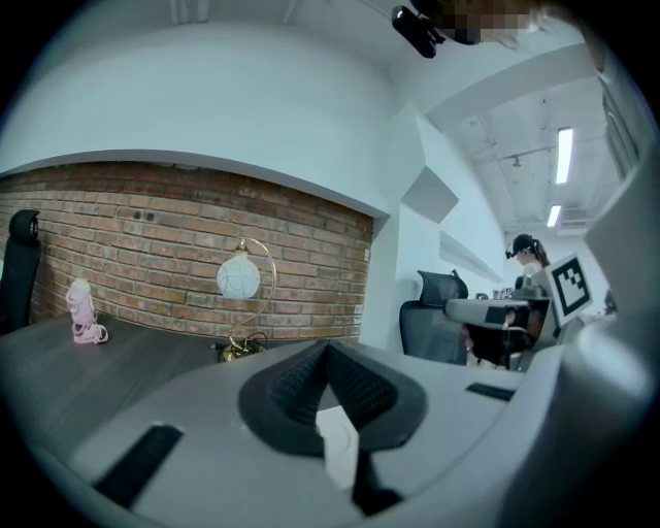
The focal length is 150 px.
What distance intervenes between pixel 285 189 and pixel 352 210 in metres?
0.366

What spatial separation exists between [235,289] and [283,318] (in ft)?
1.015

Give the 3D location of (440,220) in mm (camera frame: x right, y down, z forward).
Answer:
(720, -285, 857)

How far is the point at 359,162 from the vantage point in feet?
2.200

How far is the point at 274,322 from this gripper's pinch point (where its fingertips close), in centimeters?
61.4

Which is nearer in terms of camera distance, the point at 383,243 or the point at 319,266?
the point at 319,266

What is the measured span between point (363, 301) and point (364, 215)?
492mm

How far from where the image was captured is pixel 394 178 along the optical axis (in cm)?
75.3

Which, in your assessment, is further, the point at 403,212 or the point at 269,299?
the point at 403,212

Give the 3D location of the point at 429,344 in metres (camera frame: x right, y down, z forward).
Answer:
(0.449, 0.361, 0.580)

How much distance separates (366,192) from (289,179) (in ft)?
1.169

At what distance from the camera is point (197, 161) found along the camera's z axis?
41.1cm

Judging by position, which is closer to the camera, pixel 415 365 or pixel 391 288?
pixel 415 365

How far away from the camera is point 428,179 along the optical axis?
0.632m

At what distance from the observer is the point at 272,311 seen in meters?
0.634

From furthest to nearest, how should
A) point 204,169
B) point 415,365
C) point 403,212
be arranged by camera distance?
point 403,212 → point 204,169 → point 415,365

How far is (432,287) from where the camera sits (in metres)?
0.628

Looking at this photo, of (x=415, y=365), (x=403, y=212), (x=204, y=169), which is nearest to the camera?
(x=415, y=365)

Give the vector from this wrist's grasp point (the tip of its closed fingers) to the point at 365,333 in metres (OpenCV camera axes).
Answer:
(0.193, 0.328, 0.693)

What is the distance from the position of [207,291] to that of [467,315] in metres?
0.739

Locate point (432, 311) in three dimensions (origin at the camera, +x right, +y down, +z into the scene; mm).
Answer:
(474, 218, 620)

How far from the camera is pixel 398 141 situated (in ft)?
2.383

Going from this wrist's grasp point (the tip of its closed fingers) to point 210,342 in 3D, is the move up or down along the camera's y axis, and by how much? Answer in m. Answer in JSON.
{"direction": "down", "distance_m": 0.244}

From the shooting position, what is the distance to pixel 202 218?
1.657ft

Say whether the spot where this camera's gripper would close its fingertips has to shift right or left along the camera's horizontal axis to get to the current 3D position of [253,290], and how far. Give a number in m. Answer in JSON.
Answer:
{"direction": "left", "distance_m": 0.239}

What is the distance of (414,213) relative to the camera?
2.495 ft

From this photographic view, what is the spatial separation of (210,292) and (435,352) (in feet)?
3.293
